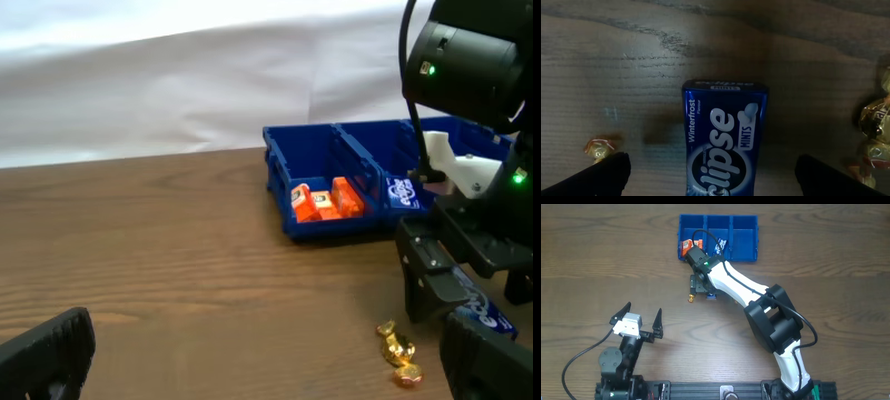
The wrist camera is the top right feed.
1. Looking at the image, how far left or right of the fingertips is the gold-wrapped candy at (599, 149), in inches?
Left 2.7 in.
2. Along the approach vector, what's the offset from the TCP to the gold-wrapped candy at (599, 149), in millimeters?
~6 mm.
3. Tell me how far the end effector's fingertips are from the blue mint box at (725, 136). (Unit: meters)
~0.025 m.
